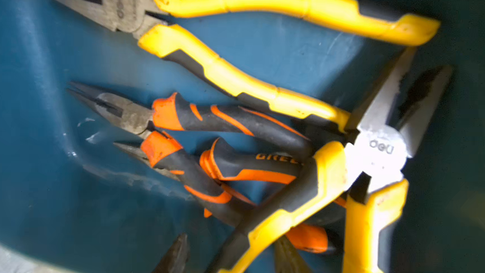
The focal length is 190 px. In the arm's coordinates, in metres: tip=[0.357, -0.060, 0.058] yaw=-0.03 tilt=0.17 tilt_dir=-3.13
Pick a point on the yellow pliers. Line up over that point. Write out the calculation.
Yellow pliers: at (124, 4)
Spot straight below the gripper: (228, 244)
Offset right in the picture ~ -0.054 m
Offset up in the picture ~ 0.100 m
Picture right, in the arm's axes = (cos(yaw), sin(yaw)) = (cos(-0.03), sin(-0.03)) = (1.000, -0.030)
Picture up, in the arm's axes = (-sin(yaw), cos(yaw)) = (0.030, 1.000)
Move = offset right * picture right + offset up * picture up = -0.054 * (1.000, -0.030) + 0.100 * (0.030, 1.000) = (-0.051, 0.102) m
New position = tip + move = (0.357, -0.060) + (-0.051, 0.102) = (0.306, 0.042) m
Length of the move = sqrt((-0.051)**2 + 0.102**2) = 0.114 m
Lined up already (within 0.02 m)? 0.114 >= 0.02, so no
